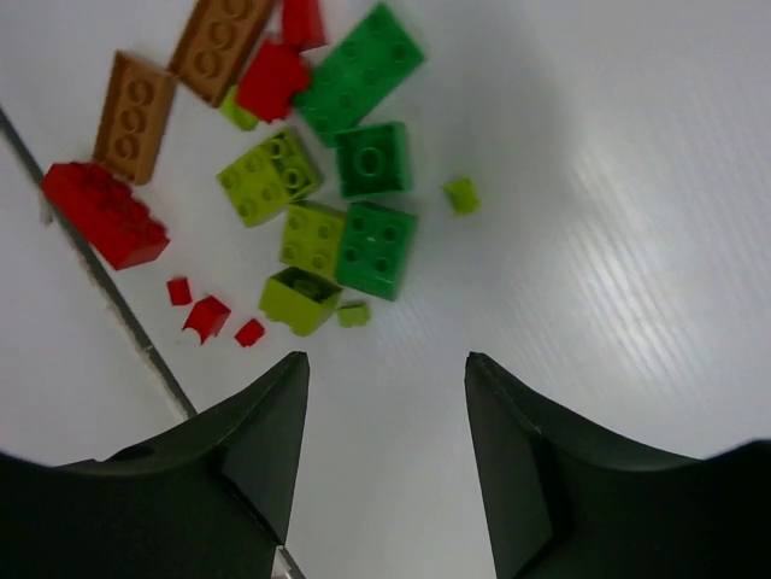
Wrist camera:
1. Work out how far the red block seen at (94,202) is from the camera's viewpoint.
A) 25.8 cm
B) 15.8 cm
A
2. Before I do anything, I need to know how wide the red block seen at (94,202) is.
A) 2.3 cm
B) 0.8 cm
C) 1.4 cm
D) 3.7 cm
D
